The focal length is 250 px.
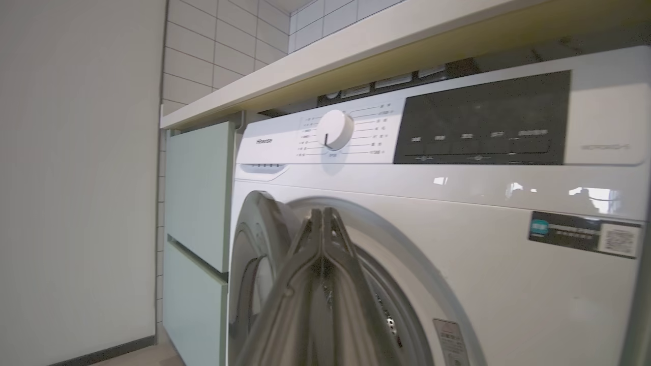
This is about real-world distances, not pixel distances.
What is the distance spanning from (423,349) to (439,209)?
155 millimetres

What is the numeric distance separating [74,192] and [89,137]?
20.4cm

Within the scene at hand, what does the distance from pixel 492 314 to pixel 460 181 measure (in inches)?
4.96

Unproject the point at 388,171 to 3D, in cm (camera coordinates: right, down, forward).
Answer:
(8.2, -1.3, 31.4)

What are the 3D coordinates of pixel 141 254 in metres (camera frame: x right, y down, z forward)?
(-0.737, 0.294, 0.994)

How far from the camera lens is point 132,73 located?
905mm

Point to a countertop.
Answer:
[355,46]

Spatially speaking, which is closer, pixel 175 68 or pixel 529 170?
pixel 529 170

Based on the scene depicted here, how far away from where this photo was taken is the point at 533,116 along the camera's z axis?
21.7 centimetres

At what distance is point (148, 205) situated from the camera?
38.82 inches

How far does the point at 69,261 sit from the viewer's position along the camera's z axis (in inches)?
33.63

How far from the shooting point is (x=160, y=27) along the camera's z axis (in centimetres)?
94.2

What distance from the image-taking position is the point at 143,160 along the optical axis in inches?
37.54

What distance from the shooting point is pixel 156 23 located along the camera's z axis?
932 mm

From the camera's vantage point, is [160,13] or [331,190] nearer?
[331,190]

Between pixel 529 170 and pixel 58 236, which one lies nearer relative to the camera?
pixel 529 170

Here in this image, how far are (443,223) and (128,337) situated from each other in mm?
1318

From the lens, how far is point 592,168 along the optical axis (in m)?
0.18
